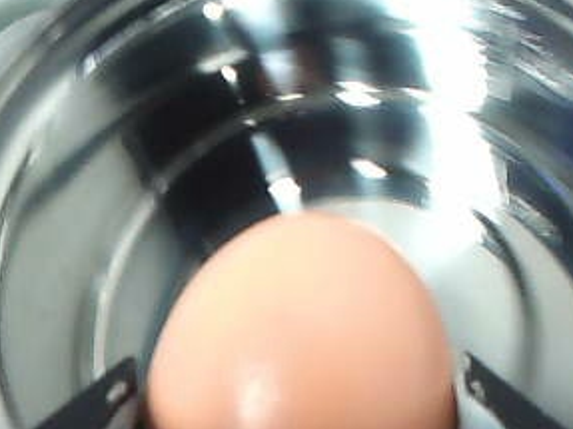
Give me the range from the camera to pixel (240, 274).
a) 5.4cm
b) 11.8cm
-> b) 11.8cm
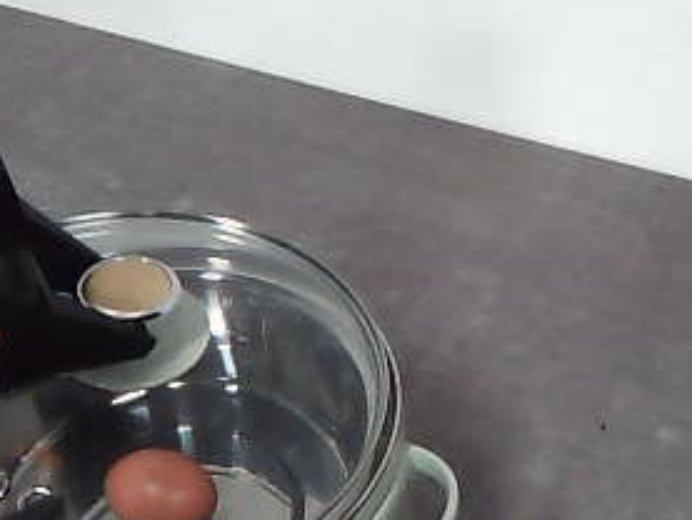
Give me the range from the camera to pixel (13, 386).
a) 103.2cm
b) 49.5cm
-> b) 49.5cm
